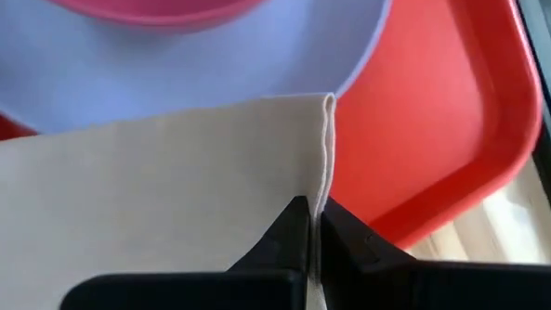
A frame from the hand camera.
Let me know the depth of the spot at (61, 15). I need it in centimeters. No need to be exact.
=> 16
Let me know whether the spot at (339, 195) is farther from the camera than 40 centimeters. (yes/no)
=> No.
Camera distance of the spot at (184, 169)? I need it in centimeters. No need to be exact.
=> 15
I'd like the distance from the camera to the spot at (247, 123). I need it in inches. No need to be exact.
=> 5
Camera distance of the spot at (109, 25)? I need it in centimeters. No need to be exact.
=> 17
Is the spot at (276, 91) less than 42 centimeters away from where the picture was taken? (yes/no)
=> Yes.
